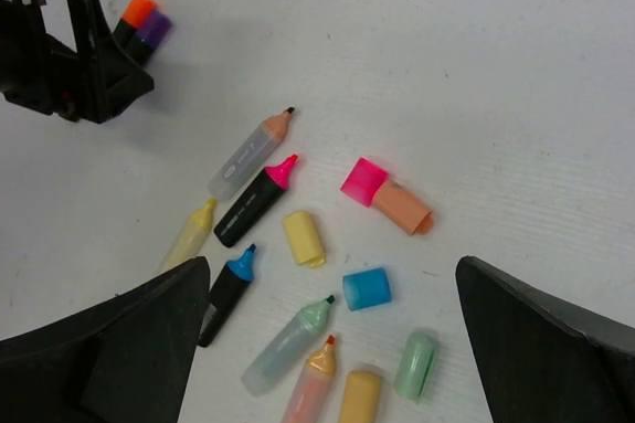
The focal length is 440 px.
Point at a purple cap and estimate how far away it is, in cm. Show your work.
Pixel: (156, 25)
Endpoints: (144, 43), (164, 15)
Apparent span = √((164 - 144)² + (43 - 15)²) = 34 px
Real span ≈ 3.4 cm
Depth = focal length × real span / apparent span = 440 × 3.4 / 34 = 44.0 cm
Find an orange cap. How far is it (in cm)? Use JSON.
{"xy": [141, 3], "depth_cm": 43.6}
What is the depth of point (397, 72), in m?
0.338
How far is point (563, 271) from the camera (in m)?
0.278
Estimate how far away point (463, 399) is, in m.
0.291
